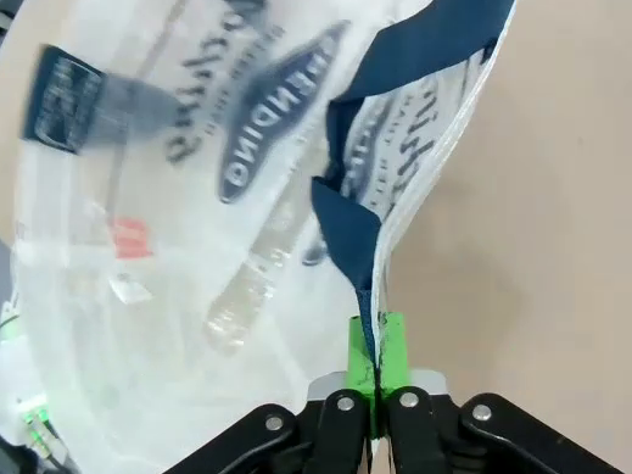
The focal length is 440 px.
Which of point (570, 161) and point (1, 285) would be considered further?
point (1, 285)

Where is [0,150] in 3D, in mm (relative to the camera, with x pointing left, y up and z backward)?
(439, 124, -505)

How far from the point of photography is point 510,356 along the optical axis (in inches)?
13.08

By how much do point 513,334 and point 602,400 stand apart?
10.6cm

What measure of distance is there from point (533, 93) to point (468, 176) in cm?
10.0

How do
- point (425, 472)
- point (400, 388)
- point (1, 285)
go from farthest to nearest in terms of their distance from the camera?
point (1, 285) → point (400, 388) → point (425, 472)

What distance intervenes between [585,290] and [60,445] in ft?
2.58

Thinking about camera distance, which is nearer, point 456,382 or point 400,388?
point 400,388

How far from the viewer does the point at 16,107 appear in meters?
0.50

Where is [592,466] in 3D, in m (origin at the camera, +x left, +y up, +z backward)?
(-0.061, -0.049, -0.074)

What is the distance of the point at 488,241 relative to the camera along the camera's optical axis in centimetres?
34.5

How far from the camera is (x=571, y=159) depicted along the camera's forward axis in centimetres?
33.3

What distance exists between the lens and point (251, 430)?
0.313 feet

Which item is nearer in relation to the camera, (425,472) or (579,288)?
(425,472)

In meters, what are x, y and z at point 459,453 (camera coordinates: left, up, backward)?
(-0.036, -0.053, -0.097)

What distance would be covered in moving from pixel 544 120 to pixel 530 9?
11.5 cm

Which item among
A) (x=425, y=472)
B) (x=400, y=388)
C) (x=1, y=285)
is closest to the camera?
(x=425, y=472)

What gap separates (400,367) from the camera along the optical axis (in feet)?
0.40

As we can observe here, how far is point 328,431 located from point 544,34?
1.319 ft

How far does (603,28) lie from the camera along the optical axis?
0.33 m

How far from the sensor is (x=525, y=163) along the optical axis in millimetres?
342

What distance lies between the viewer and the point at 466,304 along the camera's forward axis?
34.6 centimetres

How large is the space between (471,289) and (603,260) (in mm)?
120
